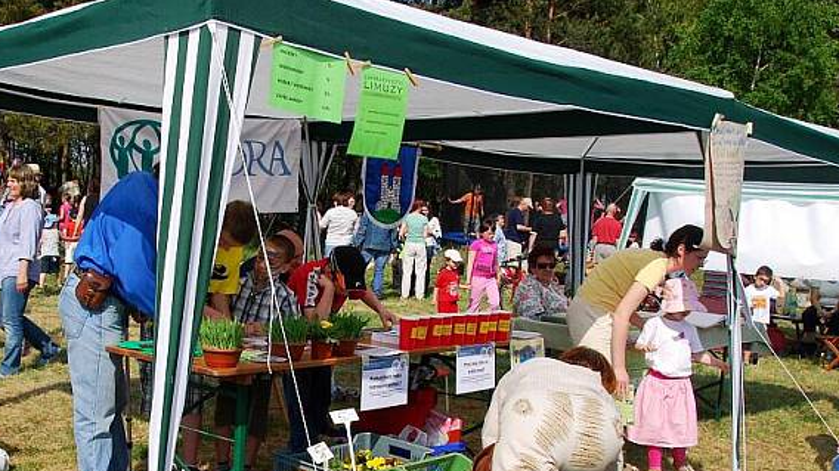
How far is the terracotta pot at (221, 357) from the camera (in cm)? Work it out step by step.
Opposite edges: (202, 358), (240, 359)
Actual span: about 17.1 cm
Span in the image = sqrt((240 - 202)^2 + (359 - 358)^2) = 38 px
Focal length: about 1000 px
Depth = focal length * actual span / span in the image = 1000 * 17.1 / 38 = 450.0 cm
